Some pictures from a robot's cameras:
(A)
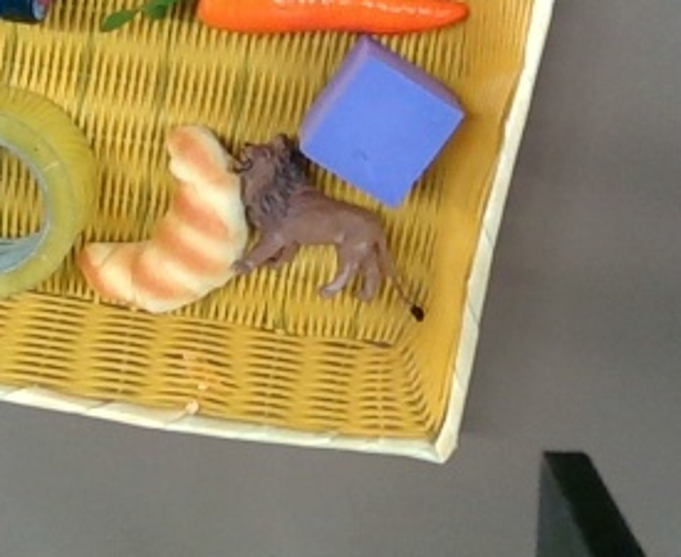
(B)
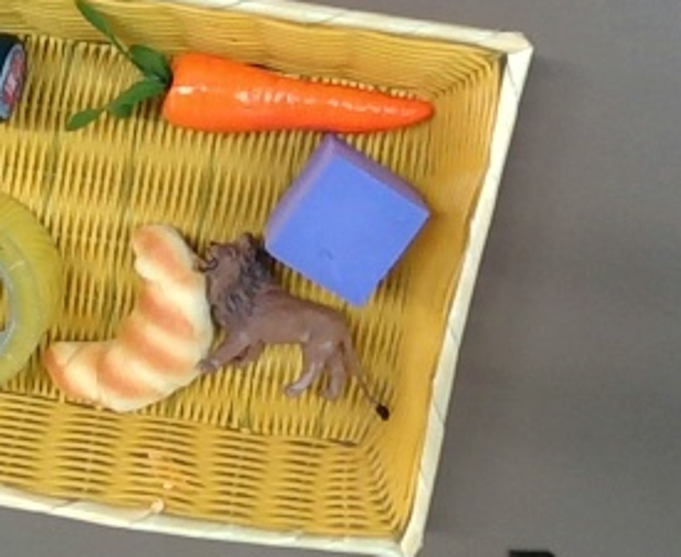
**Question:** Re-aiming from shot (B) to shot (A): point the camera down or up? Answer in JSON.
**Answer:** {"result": "down"}

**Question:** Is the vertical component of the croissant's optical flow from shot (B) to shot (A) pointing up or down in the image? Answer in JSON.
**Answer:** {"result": "up"}

